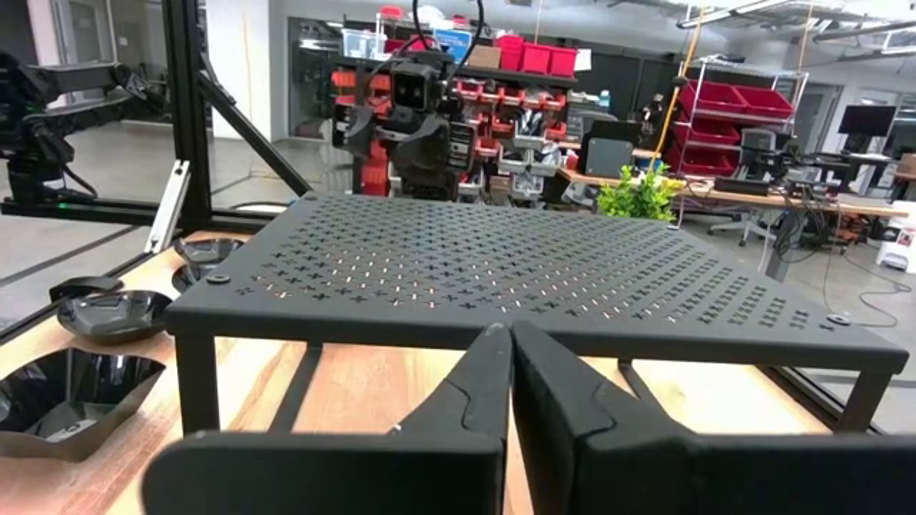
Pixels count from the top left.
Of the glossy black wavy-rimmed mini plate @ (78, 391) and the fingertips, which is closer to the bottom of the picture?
The glossy black wavy-rimmed mini plate @ (78, 391) is closer to the bottom edge than the fingertips.

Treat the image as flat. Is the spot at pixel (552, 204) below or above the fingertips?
In the image, the spot at pixel (552, 204) is above the fingertips.

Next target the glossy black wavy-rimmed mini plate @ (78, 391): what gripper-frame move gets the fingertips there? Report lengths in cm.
Move the gripper 28.8 centimeters left, 15.1 centimeters down and 18.1 centimeters forward.

